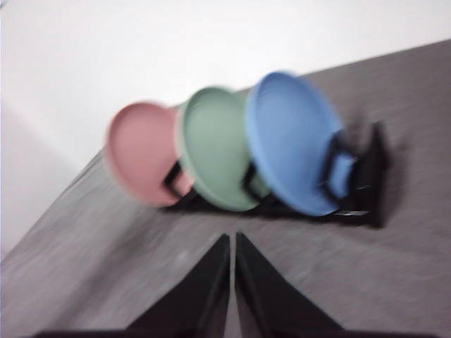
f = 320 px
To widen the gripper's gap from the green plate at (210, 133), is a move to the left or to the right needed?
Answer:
right
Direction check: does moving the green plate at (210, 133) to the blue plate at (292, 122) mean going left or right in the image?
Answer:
right
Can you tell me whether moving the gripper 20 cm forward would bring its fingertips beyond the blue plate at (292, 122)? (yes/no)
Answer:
no
